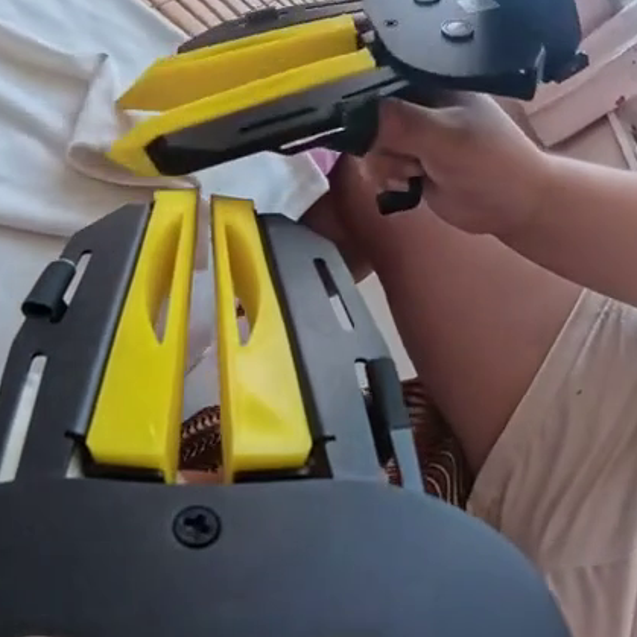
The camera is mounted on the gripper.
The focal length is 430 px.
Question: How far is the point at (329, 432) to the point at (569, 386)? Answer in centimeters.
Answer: Approximately 24cm.

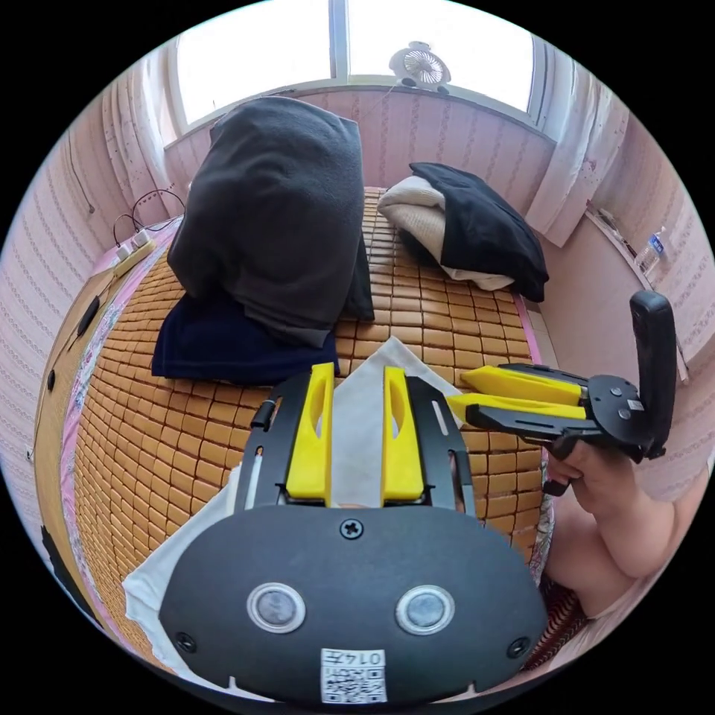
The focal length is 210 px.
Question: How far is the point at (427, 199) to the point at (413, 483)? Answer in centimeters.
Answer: Approximately 28cm.

